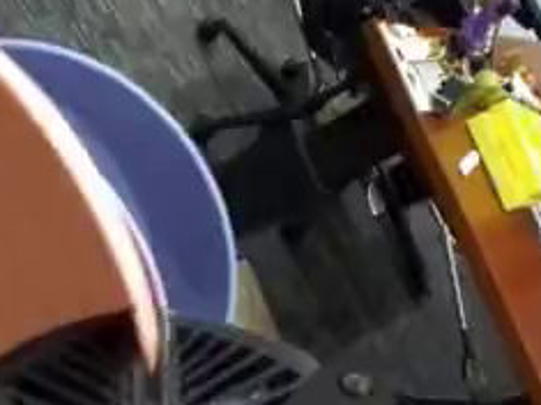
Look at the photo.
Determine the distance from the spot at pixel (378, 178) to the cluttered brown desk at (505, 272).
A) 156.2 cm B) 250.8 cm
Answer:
A) 156.2 cm
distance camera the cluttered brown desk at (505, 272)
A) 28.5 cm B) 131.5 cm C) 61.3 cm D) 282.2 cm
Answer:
B) 131.5 cm
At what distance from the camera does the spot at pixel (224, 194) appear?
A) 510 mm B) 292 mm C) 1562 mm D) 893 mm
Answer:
C) 1562 mm
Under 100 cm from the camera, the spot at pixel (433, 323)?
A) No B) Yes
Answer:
A) No
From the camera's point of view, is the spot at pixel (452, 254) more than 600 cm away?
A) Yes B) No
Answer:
B) No
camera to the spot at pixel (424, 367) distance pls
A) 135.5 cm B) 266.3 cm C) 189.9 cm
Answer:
B) 266.3 cm
